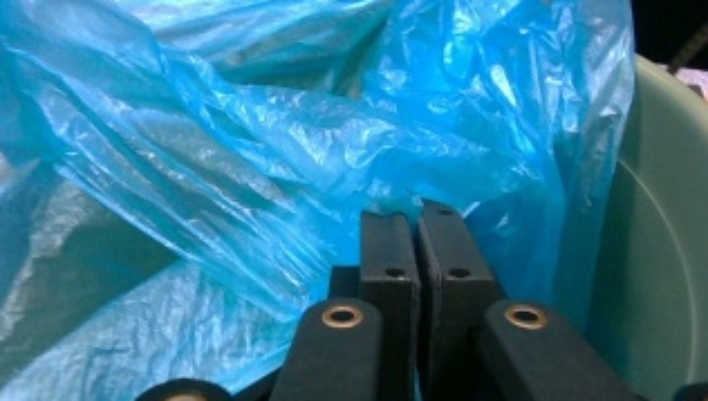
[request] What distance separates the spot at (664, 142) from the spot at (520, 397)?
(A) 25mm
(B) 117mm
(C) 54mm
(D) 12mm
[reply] B
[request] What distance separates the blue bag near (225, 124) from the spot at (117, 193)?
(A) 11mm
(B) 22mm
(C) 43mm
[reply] C
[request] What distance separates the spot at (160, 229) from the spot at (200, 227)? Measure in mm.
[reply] 14mm
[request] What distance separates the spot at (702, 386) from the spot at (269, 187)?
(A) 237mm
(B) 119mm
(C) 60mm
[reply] B
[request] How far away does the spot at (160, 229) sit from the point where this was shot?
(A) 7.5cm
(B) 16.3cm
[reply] B
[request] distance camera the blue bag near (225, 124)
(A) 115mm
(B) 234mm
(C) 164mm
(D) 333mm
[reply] C
